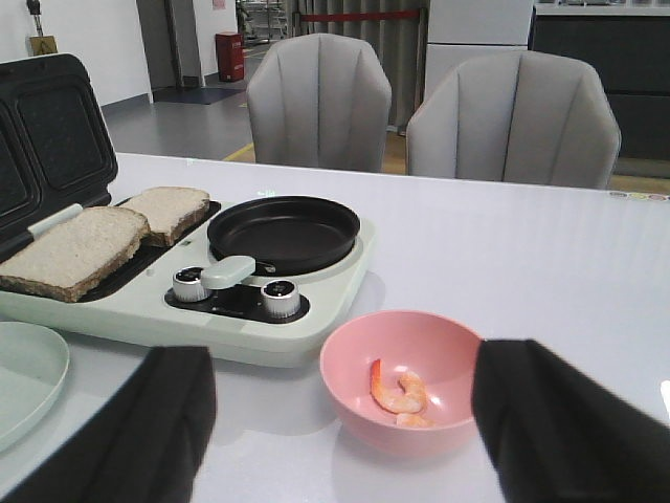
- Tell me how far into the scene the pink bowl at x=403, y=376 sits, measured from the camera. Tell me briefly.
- The estimated depth of the pink bowl at x=403, y=376 from the camera is 16.7 in.
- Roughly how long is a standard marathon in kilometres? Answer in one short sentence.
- A standard marathon is about 42.2 kilometres long.
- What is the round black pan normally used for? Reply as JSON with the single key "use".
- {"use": "cooking or frying food"}
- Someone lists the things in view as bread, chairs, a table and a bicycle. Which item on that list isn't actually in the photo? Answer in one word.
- Bicycle
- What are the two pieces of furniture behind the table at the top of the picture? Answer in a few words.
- Two grey chairs
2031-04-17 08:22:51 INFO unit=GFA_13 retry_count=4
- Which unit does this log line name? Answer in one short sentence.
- The log line names unit GFA_13.
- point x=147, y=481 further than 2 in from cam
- Yes
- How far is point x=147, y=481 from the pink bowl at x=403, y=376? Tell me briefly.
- Measured in 3D, the distance from point x=147, y=481 to the pink bowl at x=403, y=376 is 14.7 in.
